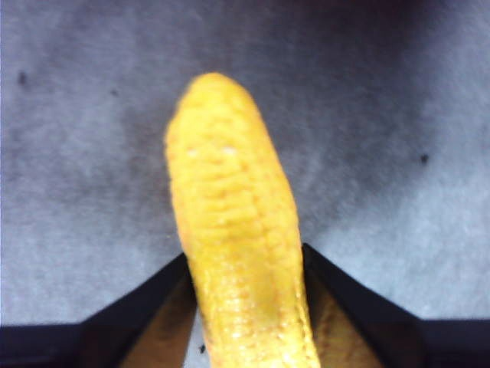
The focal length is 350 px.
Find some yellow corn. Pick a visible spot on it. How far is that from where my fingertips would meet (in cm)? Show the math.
Where the fingertips would meet: at (250, 255), depth ≈ 13.3 cm
Yellow corn: at (233, 201), depth ≈ 10.2 cm
Ahead = object depth − fingertip depth = 10.2 − 13.3 = -3.1 cm
Right of the fingertips ≈ -0.5 cm
Down from the fingertips ≈ -2.2 cm
Distance = √(ahead² + right² + down²) = √((-3.1)² + (-0.5)² + (-2.2)²) = 3.8 cm
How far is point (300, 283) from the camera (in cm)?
11.0
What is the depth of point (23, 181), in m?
0.130
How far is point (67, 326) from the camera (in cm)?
9.1
